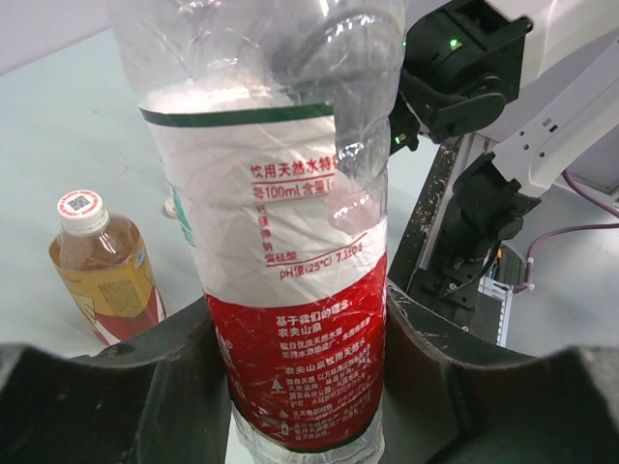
> how far away is the spot at (201, 32) from the spot at (556, 232)
(in m)
0.684 m
> Depth of the spot at (269, 68) from the viewer (m)?
0.065 m
> What is the direct line distance between the spot at (45, 59) and the spot at (186, 131) (m)?
0.809 m
> Tell me how much more distant the spot at (45, 59) is than the spot at (422, 394). (in m)
0.588 m
